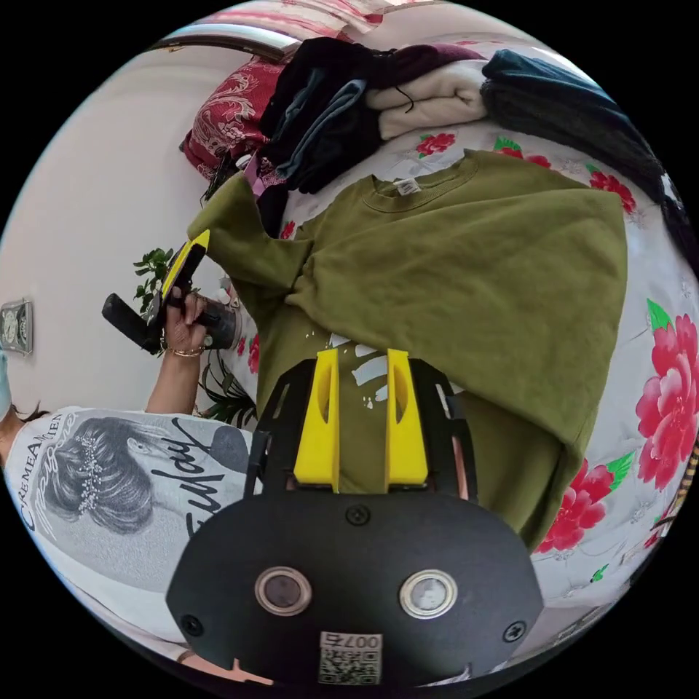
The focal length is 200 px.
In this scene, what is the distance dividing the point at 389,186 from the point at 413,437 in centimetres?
37.2

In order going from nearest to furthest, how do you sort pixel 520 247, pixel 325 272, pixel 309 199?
pixel 520 247
pixel 325 272
pixel 309 199

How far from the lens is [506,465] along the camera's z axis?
151 mm

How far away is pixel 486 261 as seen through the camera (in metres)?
0.168

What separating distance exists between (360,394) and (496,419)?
0.539 feet

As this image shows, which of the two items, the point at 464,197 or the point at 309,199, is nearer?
the point at 464,197

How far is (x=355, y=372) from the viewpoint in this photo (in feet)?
0.900

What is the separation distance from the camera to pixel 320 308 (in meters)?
0.314

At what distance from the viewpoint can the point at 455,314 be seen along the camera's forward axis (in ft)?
0.631

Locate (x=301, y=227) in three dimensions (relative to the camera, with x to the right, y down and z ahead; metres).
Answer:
(-0.118, -0.302, 0.414)

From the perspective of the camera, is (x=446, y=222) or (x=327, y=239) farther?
(x=327, y=239)

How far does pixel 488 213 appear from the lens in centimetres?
16.2

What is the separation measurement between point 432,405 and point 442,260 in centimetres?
18.9

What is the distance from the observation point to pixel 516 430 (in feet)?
0.492

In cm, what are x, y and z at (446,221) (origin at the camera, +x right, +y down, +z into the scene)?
(11.3, -15.9, 19.4)

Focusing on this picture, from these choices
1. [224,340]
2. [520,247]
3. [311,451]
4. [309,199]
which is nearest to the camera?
[311,451]

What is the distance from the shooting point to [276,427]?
0.075 metres

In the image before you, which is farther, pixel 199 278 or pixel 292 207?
pixel 199 278

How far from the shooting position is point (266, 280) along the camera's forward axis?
33.4 centimetres

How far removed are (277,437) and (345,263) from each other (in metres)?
0.280

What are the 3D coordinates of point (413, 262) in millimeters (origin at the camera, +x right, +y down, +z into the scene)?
(75, -114, 225)

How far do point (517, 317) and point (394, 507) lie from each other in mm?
193

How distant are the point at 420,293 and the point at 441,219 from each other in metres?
0.099
